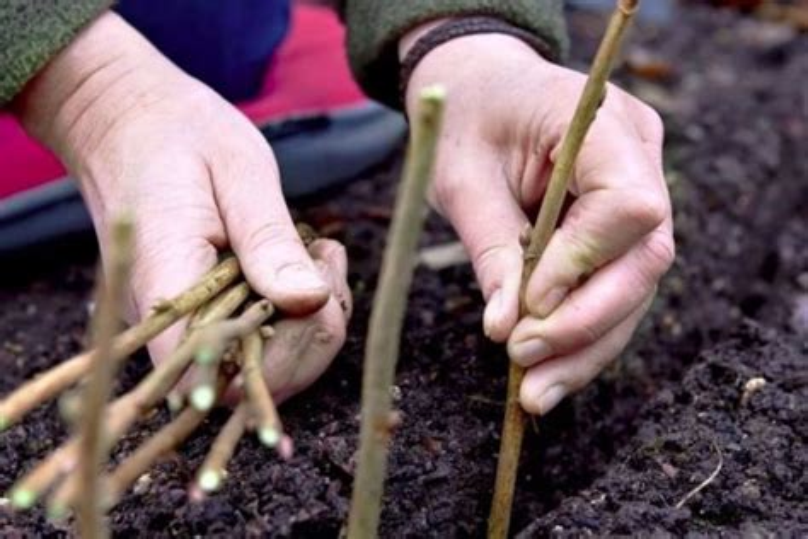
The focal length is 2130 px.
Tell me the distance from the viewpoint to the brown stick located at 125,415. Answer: 0.862 metres
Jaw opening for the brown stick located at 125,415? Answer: 0.011 metres
